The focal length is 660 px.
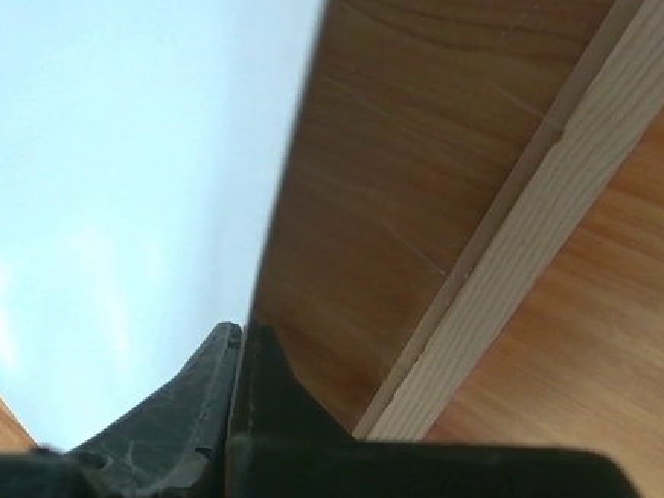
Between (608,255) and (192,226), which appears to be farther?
(192,226)

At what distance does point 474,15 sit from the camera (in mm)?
172

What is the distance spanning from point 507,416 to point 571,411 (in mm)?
19

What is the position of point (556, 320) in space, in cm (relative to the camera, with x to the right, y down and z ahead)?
(6.2, 2.0, 18.9)

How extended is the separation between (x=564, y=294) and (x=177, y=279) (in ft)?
0.479

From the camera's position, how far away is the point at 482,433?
0.703ft

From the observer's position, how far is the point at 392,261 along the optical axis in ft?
0.687

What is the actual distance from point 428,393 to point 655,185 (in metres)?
0.084

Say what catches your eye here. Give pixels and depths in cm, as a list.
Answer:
- sheet (110, 130): 24.9 cm

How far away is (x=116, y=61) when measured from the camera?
235mm

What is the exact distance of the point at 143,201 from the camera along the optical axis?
0.254 m

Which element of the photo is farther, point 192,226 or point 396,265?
point 192,226

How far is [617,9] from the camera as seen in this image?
0.153m

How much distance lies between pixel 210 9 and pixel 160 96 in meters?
0.039

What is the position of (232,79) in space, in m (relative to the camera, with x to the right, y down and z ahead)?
(-0.033, -0.055, 0.212)

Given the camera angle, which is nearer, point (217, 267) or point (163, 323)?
point (217, 267)

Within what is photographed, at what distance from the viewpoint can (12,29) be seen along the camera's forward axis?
0.848ft

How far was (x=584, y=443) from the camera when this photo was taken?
198mm
